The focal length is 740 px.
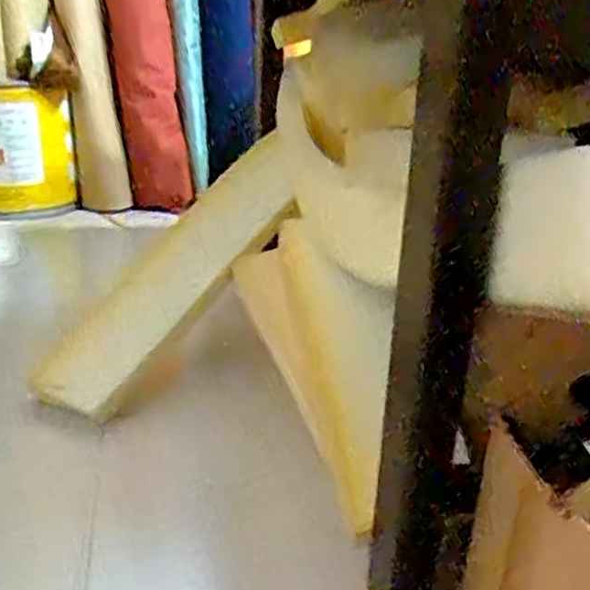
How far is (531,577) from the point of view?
63.8 centimetres

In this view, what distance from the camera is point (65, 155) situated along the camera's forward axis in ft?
4.989

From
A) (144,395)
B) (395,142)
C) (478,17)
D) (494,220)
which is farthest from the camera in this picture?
(144,395)

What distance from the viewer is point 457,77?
560 mm

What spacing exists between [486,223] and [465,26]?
160 millimetres

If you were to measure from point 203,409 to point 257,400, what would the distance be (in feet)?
0.297

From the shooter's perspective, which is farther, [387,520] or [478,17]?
[387,520]

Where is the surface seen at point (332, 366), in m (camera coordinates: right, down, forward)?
(0.059, 0.112, 1.159)

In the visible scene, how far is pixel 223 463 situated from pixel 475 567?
0.569 meters

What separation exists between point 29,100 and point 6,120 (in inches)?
2.14

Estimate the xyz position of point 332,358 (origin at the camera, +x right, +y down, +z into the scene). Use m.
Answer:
(0.059, 0.099, 1.151)

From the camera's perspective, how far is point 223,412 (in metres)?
1.134

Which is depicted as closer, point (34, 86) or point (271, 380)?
point (271, 380)

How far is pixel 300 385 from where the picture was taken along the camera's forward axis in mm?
1165

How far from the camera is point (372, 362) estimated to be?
47.13 inches

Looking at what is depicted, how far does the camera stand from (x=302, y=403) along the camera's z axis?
1185mm

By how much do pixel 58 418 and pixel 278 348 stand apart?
32.7 cm

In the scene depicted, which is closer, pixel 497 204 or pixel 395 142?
pixel 497 204

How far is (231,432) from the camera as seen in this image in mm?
1160

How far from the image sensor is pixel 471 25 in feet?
1.764

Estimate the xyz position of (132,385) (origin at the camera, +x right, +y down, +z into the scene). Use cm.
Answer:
(-22.6, 12.6, 103.3)

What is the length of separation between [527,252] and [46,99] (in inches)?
41.95

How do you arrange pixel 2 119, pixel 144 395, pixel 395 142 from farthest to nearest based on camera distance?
1. pixel 2 119
2. pixel 144 395
3. pixel 395 142
